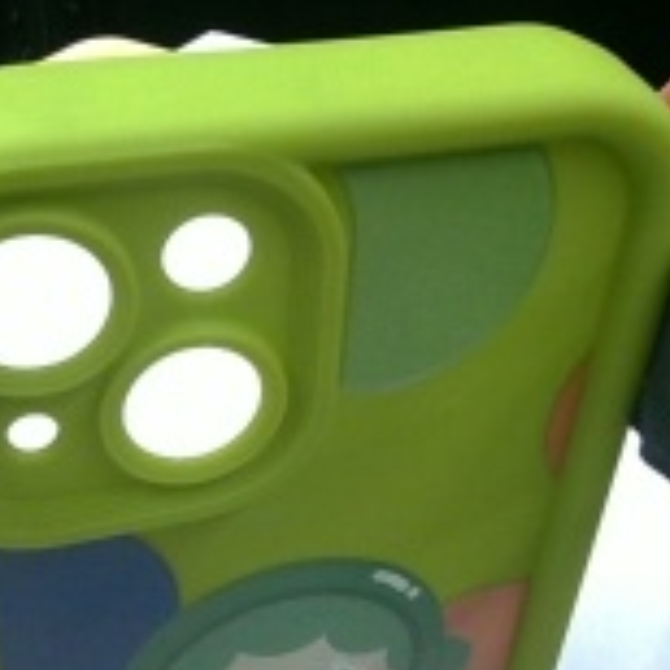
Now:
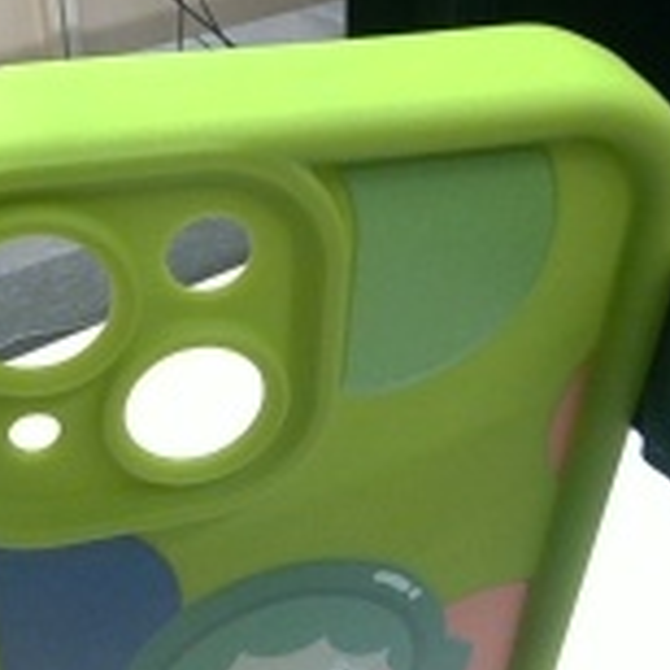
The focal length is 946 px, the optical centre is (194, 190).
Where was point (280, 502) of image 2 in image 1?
moved
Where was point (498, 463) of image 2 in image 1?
moved
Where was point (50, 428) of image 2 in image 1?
moved
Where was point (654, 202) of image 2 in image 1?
on the gripper
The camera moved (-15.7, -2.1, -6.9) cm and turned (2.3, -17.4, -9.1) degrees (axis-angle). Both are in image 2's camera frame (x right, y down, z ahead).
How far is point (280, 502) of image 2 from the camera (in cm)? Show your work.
Same point in image 1: it moved, so can't triangulate
Estimated depth ≈ 9.2 cm
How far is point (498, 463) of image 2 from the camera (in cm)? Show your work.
Same point in image 1: it moved, so can't triangulate
Estimated depth ≈ 9.5 cm
